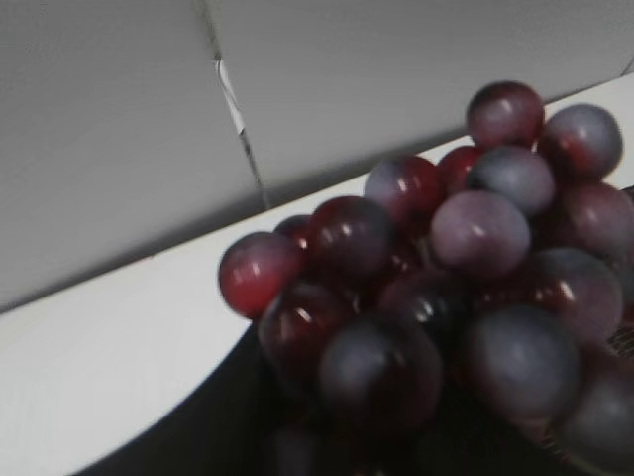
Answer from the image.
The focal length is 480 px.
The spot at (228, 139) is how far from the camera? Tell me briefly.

Looks like 20.0 in.

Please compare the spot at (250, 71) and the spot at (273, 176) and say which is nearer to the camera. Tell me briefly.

The spot at (250, 71), I think.

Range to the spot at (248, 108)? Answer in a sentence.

It's about 19.6 in away.

